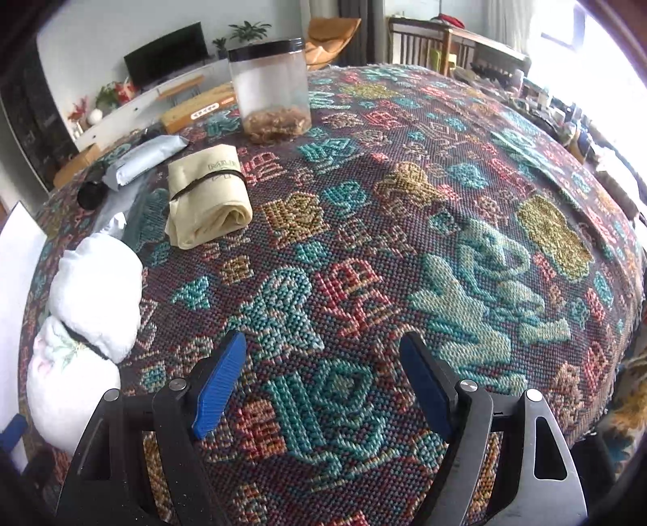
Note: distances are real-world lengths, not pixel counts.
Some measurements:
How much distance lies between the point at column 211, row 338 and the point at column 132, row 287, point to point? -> Approximately 6.2 cm.
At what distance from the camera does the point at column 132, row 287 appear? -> Approximately 12.6 cm.
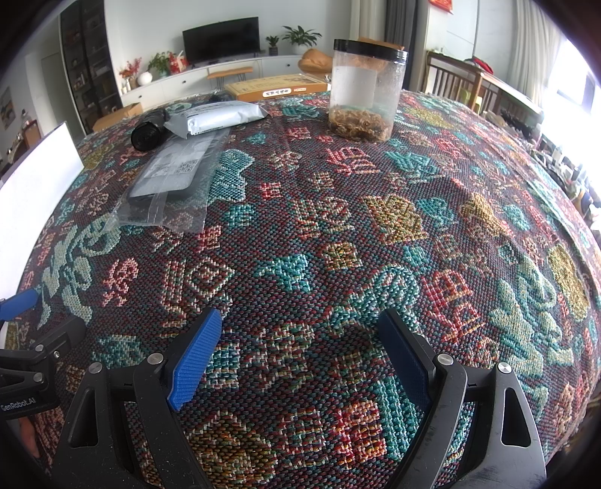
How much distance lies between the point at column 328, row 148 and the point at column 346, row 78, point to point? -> Approximately 8.6 cm.
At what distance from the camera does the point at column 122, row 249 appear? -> Approximately 14.9 cm.
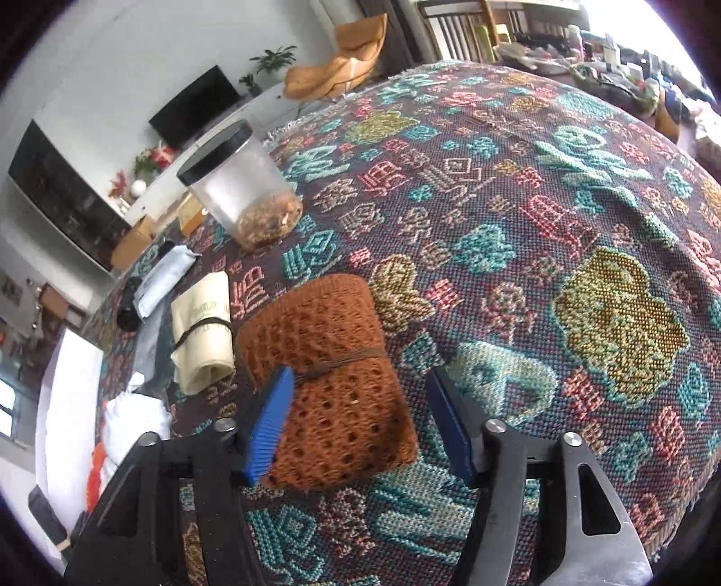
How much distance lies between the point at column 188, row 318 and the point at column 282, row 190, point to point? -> Approximately 15.3 cm.
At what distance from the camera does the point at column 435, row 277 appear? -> Approximately 18.1 cm.
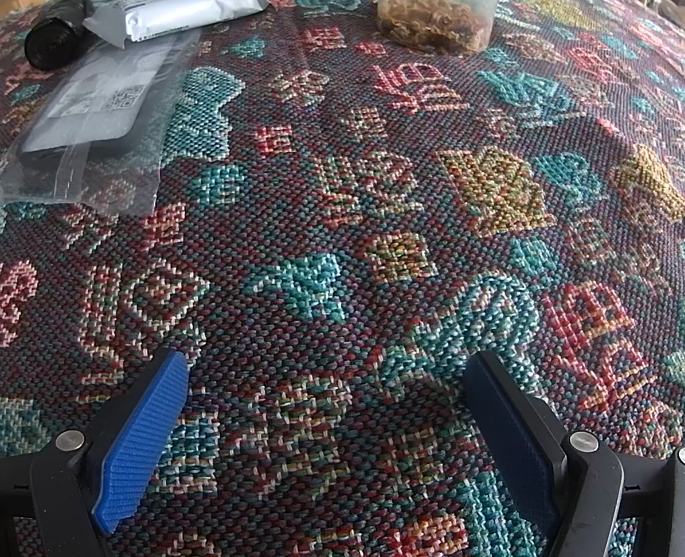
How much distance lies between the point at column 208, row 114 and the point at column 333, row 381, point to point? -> Approximately 14.7 cm.
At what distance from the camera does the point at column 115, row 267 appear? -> Approximately 13.9 cm.
